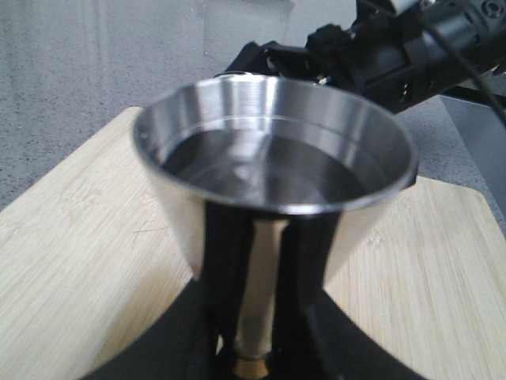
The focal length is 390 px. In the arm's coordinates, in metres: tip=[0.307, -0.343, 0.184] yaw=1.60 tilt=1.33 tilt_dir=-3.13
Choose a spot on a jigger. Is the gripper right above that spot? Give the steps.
Jigger: pixel (273, 172)
Going straight down, the gripper lands at: (252, 285)
Error right in the picture: about -0.001 m
Error up in the picture: about -0.008 m (measured in the arm's xy plane; from this camera angle, the point appears above the landing spot)
Picture right, in the arm's axes = (cos(yaw), sin(yaw)) = (cos(1.60), sin(1.60)) = (-0.029, 1.000)
Picture up, in the arm's axes = (-sin(yaw), cos(yaw)) = (-1.000, -0.029)
Move = error right * picture right + error up * picture up = -0.001 * (-0.029, 1.000) + (-0.008) * (-1.000, -0.029) = (0.008, -0.001) m
New position = tip + move = (0.307, -0.343) + (0.008, -0.001) = (0.315, -0.344) m
Length of the move = sqrt(0.008^2 + (-0.001)^2) = 0.008 m
Lined up (within 0.02 m)? 0.008 < 0.02, so yes
